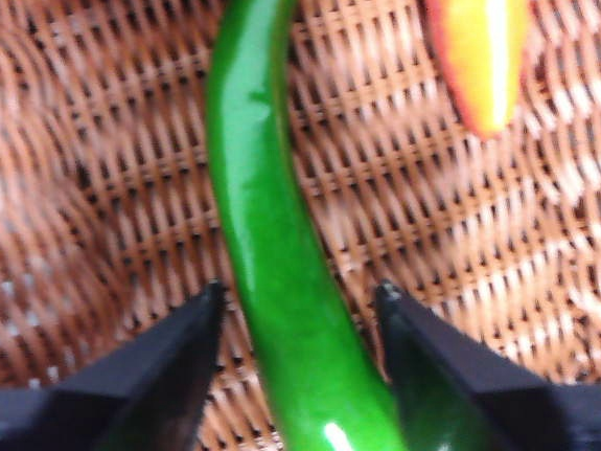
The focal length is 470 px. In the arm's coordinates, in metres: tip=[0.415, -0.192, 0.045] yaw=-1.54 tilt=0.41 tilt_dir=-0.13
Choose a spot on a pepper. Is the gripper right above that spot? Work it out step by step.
Pepper: at (273, 221)
Spot straight below the gripper: (304, 314)
Offset right in the image ≈ -0.007 m
Offset up in the image ≈ 0.024 m
Image right, in the arm's axes = (cos(yaw), sin(yaw)) = (cos(-1.54), sin(-1.54)) = (0.031, -1.000)
Image up, in the arm's axes = (-sin(yaw), cos(yaw)) = (1.000, 0.031)
Move = offset right × image right + offset up × image up = -0.007 × (0.031, -1.000) + 0.024 × (1.000, 0.031) = (0.024, 0.008) m
Goal = tip + move = (0.415, -0.192) + (0.024, 0.008) = (0.439, -0.184) m
Distance to move = √(0.024² + 0.008²) = 0.025 m
Lined up (within 0.02 m)? 0.025 ≥ 0.02, so no
